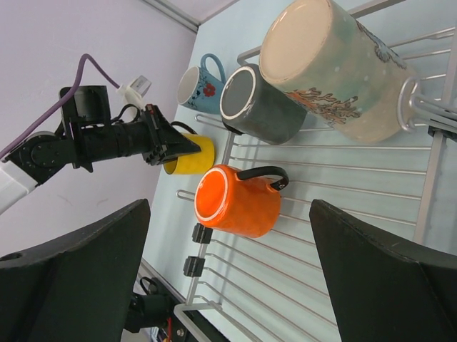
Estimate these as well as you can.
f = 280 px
Which direction should the beige mug located at (321, 57) be nudged, left or right, to bring it sideways toward the yellow mug located at (196, 163) in the picture?
=> left
If the beige mug located at (321, 57) were shoved sideways into the orange mug located at (237, 202), which side of the beige mug located at (321, 57) would take the hit, left or right, as the camera sees it?
=> left
Moving the yellow mug located at (196, 163) and the orange mug located at (237, 202) only sideways so that one eclipses the other as seen from the camera, which does the eclipsing, the orange mug located at (237, 202) or the yellow mug located at (196, 163)?
=> the orange mug
